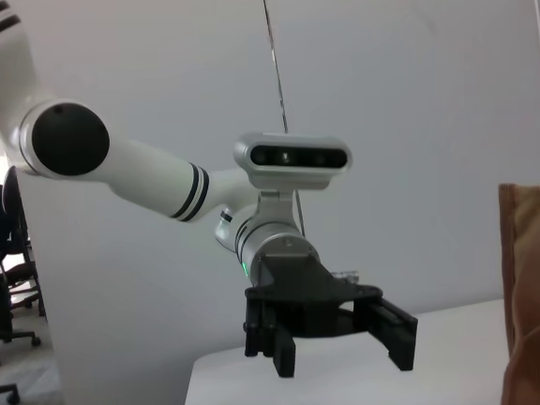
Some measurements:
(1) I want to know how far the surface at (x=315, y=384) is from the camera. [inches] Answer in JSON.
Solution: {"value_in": 27.1}
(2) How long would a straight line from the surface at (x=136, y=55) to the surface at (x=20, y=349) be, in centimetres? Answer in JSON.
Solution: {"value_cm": 335.4}
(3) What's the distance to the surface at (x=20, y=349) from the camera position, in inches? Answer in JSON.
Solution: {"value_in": 143.6}
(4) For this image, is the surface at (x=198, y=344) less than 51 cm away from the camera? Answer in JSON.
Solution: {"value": false}
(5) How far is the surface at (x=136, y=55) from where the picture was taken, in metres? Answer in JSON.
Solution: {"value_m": 0.810}
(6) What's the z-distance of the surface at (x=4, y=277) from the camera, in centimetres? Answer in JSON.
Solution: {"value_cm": 373.5}
